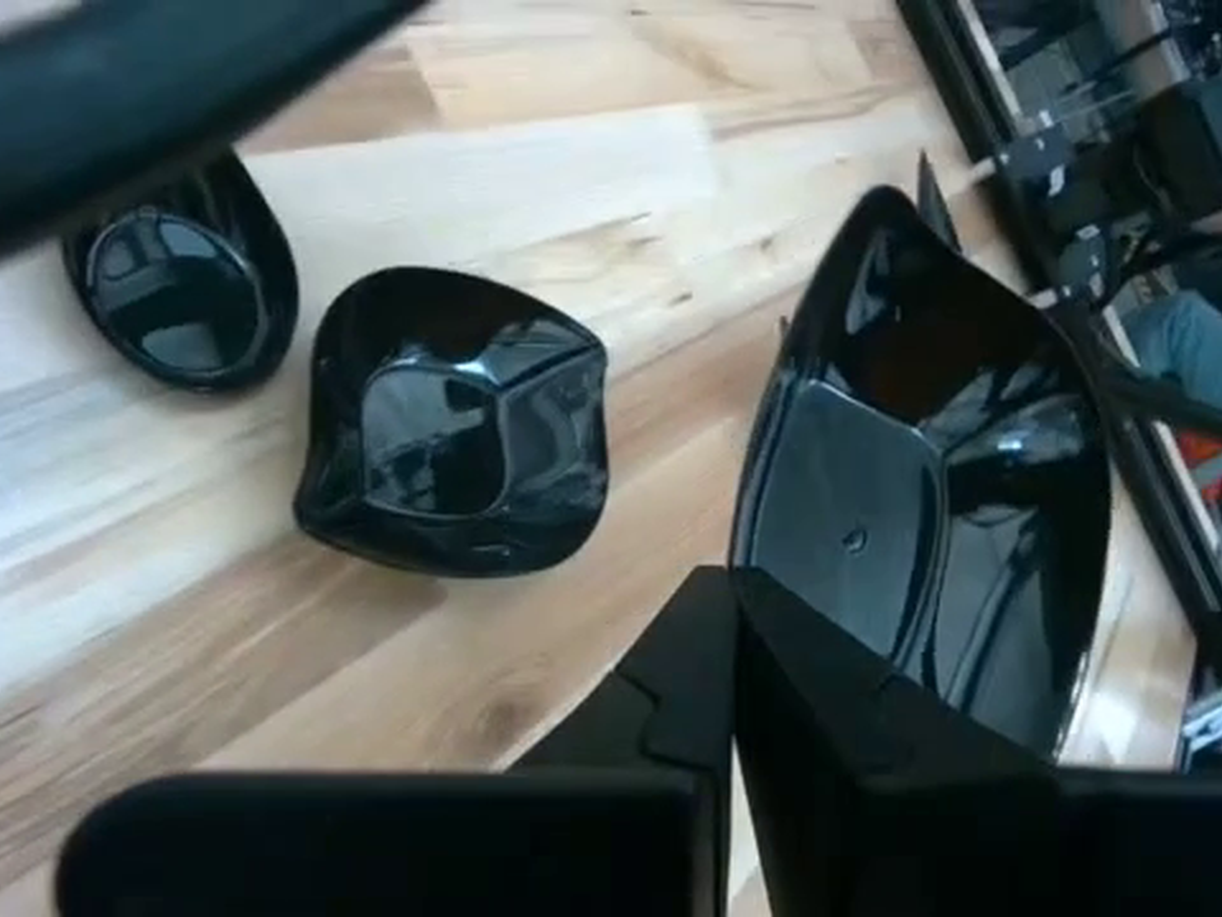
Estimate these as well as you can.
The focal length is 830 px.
What does the black plate @ x=456, y=449 measure across? A rough figure will do. Answer: 3 inches
What depth does the camera see the black plate @ x=456, y=449 at? A rough figure will do. Answer: 9 inches
